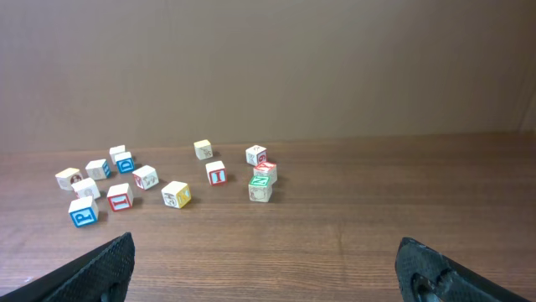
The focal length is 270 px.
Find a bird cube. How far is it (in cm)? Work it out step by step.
Location: (176, 191)
Opposite edges: (162, 194), (190, 194)
Apparent span = 190 - 162 = 28 px
Physical span ≈ 4.2 cm
Depth = focal length × physical span / apparent span = 270 × 4.2 / 28 = 40.5 cm
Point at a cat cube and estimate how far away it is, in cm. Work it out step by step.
Location: (146, 177)
Opposite edges: (135, 182), (155, 172)
Apparent span = √((155 - 135)² + (182 - 172)²) = 22 px
Physical span ≈ 3.9 cm
Depth = focal length × physical span / apparent span = 270 × 3.9 / 22 = 47.9 cm
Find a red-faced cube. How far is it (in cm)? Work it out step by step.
Location: (216, 173)
Opposite edges: (214, 162), (218, 184)
Apparent span = √((218 - 214)² + (184 - 162)²) = 22 px
Physical span ≈ 4.0 cm
Depth = focal length × physical span / apparent span = 270 × 4.0 / 22 = 49.1 cm
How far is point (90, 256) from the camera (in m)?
0.07
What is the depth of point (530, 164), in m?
0.46
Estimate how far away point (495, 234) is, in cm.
32.9
